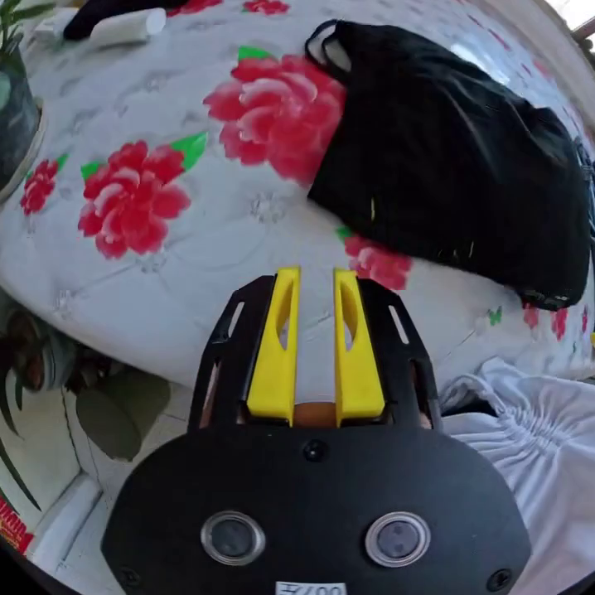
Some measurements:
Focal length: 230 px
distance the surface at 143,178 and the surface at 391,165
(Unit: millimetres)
244
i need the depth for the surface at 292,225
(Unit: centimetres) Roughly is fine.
20
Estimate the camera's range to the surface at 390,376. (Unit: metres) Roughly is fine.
0.07
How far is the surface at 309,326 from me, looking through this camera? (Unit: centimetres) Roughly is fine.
20
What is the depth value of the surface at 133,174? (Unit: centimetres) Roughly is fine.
18
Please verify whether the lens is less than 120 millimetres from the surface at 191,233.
no
